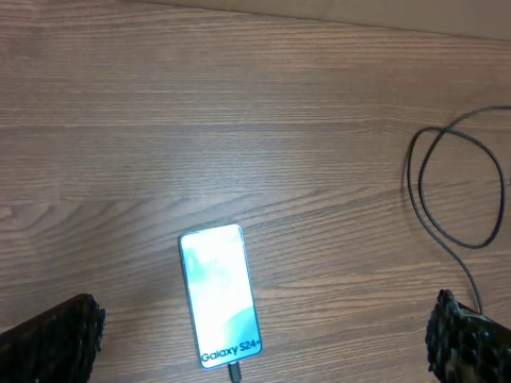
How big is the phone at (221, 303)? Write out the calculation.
Physical size ≈ 15.8 cm
Endpoints: (208, 228), (232, 361)
Apparent size = √((232 − 208)² + (361 − 228)²) = 135 px
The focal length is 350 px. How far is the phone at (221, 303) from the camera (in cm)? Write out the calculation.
Depth = focal length × physical size ÷ apparent size = 350 × 15.8 ÷ 135 = 41.0 cm
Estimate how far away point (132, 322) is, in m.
0.387
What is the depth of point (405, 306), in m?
0.493
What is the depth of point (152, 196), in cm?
41.2
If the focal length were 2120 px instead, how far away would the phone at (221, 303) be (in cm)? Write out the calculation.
Depth = focal length × physical size ÷ apparent size = 2120 × 15.8 ÷ 135 = 248.1 cm
